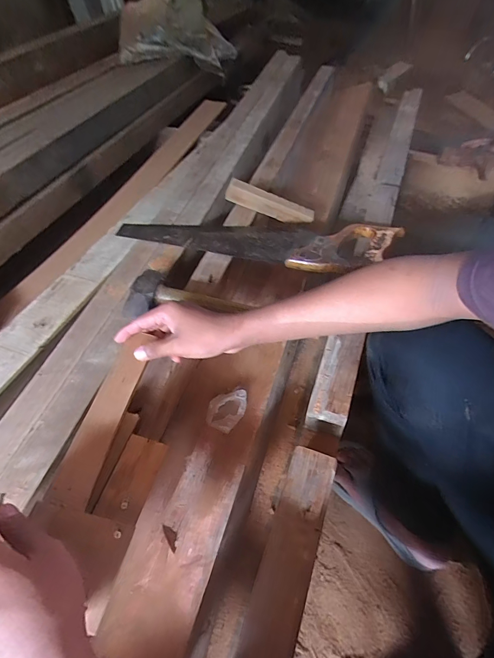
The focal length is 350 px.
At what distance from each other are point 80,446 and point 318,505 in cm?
26.5

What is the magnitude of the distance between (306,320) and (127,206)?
0.888m

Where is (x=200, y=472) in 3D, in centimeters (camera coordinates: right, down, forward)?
(-6.2, 19.1, 46.1)

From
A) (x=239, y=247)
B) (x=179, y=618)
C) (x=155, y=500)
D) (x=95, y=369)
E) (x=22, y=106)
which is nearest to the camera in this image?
(x=179, y=618)

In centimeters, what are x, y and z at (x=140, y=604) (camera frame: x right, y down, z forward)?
(-11.6, 30.0, 37.6)

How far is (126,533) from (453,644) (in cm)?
62.9

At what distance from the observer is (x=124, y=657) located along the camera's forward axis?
0.346m

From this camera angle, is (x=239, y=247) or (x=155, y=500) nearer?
(x=155, y=500)

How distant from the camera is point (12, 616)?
239 millimetres

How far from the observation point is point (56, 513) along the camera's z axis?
336 millimetres

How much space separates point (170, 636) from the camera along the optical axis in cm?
34.6

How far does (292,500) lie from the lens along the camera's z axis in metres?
0.377

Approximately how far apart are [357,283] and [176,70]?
114.3cm

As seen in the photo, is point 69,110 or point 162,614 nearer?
point 162,614

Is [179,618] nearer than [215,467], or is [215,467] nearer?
[179,618]

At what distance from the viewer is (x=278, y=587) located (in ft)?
1.093

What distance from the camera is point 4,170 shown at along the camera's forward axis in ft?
2.628

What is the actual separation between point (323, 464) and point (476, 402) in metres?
0.190

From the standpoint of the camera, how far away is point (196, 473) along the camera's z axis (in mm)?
462

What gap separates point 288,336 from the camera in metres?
0.435

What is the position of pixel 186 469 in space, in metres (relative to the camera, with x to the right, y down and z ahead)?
(-0.082, 0.191, 0.468)

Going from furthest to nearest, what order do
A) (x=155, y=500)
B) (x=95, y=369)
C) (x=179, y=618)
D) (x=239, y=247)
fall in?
(x=239, y=247) > (x=95, y=369) > (x=155, y=500) > (x=179, y=618)

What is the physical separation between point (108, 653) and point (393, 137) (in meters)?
1.219
